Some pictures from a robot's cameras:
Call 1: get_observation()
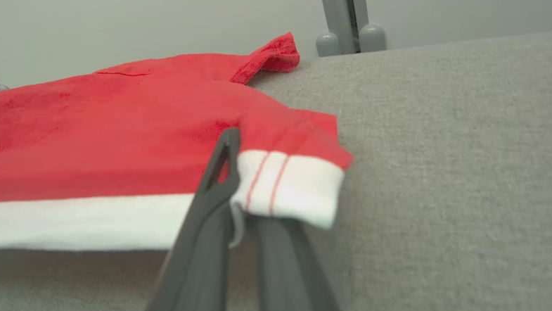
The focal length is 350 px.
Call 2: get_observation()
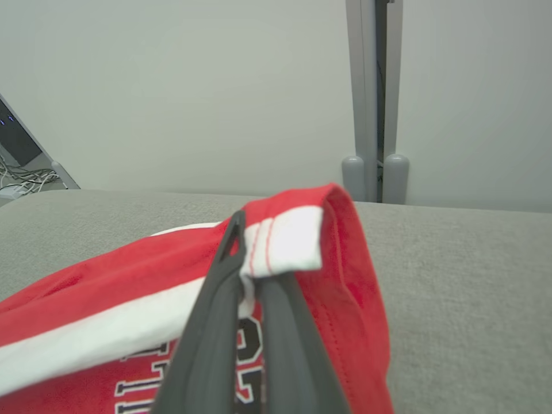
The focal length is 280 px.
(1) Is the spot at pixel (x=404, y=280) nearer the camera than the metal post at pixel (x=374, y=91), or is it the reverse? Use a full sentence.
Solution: For the spot at pixel (x=404, y=280) versus the metal post at pixel (x=374, y=91), closer to the camera is the spot at pixel (x=404, y=280).
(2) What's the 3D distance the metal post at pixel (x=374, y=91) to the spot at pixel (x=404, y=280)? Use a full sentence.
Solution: Going straight from the metal post at pixel (x=374, y=91) to the spot at pixel (x=404, y=280) covers 0.348 m.
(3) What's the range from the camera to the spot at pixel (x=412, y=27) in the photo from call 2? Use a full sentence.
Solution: Seen from the camera, the spot at pixel (x=412, y=27) in the photo from call 2 lies at a depth of 0.372 m.
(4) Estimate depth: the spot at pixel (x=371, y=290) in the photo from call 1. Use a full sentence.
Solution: From the lens, the spot at pixel (x=371, y=290) in the photo from call 1 is about 0.147 m away.
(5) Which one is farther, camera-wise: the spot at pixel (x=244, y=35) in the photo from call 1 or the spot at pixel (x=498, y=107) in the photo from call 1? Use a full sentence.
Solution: Comparing how far the spot at pixel (x=244, y=35) in the photo from call 1 and the spot at pixel (x=498, y=107) in the photo from call 1 are from the camera, the farther is the spot at pixel (x=244, y=35) in the photo from call 1.
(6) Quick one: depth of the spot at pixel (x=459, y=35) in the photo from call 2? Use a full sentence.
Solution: The distance from the camera to the spot at pixel (x=459, y=35) in the photo from call 2 is 0.363 m.
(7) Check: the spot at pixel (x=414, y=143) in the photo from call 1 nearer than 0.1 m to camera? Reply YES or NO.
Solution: NO
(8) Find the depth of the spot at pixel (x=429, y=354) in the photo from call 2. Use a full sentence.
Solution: The spot at pixel (x=429, y=354) in the photo from call 2 lies at roughly 0.155 m from the camera.
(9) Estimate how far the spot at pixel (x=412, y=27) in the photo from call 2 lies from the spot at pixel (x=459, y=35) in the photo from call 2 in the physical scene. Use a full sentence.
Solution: As the crow flies, the spot at pixel (x=459, y=35) in the photo from call 2 to the spot at pixel (x=412, y=27) in the photo from call 2 is 0.058 m.
